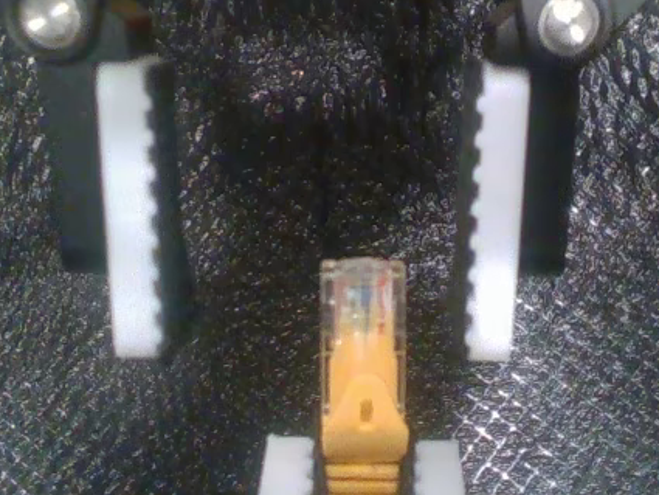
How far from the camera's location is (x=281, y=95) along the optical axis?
413 millimetres

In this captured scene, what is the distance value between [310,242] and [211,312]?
0.171 ft

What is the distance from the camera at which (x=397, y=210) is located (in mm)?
405

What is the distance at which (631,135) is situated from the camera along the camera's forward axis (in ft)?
1.318

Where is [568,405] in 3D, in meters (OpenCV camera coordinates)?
(0.100, 0.067, 0.393)

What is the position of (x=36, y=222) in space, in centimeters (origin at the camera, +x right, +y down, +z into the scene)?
(-12.7, -1.1, 41.8)

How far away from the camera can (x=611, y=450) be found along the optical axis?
39.0 centimetres

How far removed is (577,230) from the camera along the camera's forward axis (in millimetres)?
401

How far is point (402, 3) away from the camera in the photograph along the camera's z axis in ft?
1.354

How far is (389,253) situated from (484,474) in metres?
0.188

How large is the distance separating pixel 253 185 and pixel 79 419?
0.124 meters

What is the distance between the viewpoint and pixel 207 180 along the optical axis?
0.412 meters

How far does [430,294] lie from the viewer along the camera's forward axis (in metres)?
0.402

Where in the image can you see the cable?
[360, 371]

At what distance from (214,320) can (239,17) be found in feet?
0.433
